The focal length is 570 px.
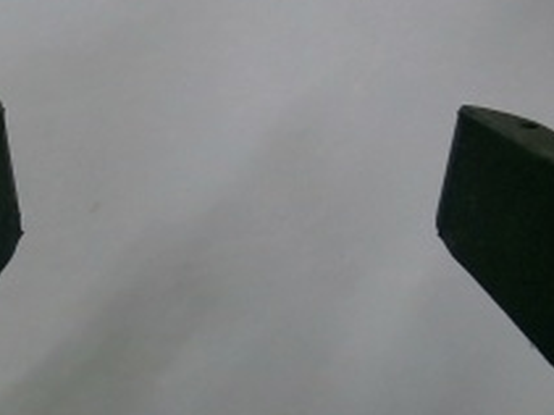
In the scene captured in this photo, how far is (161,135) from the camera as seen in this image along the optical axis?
165 millimetres

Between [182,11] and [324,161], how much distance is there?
0.220ft

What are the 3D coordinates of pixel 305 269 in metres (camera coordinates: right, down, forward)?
(0.007, 0.017, 0.157)

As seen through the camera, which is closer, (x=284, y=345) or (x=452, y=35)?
(x=284, y=345)

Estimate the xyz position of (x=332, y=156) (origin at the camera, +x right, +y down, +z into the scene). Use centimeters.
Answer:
(1.5, -1.5, 17.0)

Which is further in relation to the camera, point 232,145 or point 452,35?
point 452,35

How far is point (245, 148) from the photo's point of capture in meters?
0.167

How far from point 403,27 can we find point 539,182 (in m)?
0.114

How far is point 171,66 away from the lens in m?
0.173

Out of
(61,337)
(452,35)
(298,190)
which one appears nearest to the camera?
(61,337)

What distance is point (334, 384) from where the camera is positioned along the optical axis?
14.7 centimetres

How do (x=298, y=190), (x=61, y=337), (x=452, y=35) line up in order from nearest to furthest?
(x=61, y=337) → (x=298, y=190) → (x=452, y=35)

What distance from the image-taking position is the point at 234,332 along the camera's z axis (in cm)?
14.9

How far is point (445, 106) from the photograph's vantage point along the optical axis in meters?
0.180

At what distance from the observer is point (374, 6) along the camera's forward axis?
18.9 centimetres

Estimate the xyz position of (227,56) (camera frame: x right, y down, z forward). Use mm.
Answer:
(-16, -47, 176)

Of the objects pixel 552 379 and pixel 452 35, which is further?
pixel 452 35

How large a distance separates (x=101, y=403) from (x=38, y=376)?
17mm

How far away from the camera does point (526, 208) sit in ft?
0.295

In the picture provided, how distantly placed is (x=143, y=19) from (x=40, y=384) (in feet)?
0.371

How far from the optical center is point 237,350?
0.482 feet

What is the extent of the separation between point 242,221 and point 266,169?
0.017 m

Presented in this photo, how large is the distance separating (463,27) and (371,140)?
0.171 ft
